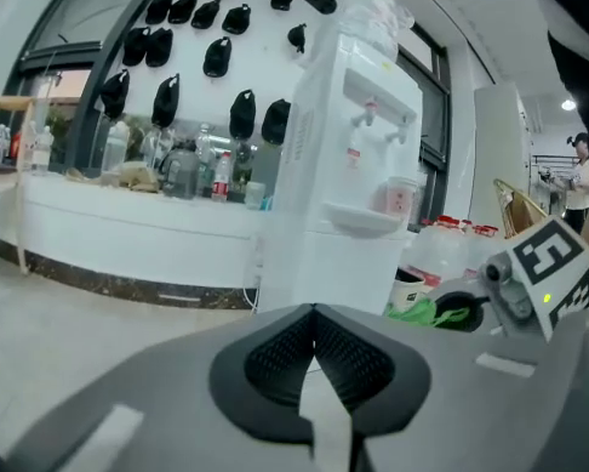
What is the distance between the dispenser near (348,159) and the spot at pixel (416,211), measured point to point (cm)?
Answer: 149.0 cm
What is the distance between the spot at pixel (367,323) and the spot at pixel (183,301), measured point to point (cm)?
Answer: 70.3 cm
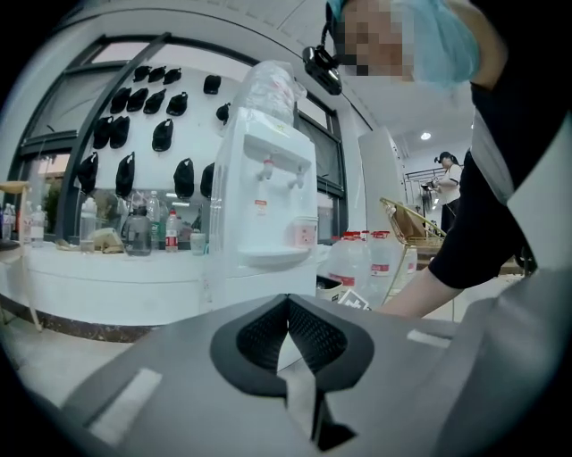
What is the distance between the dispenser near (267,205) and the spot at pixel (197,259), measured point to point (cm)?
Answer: 42.0 cm
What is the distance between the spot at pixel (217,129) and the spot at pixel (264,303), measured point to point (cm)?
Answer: 119.5 cm
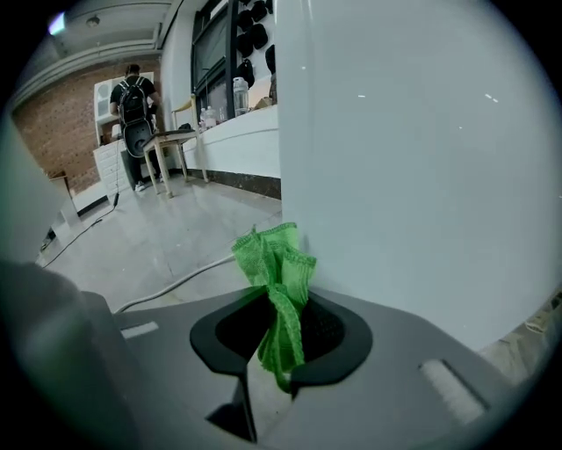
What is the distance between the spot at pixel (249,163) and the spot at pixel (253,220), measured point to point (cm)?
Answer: 32.0 cm
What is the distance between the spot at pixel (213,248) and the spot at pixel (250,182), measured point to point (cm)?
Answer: 42.0 cm
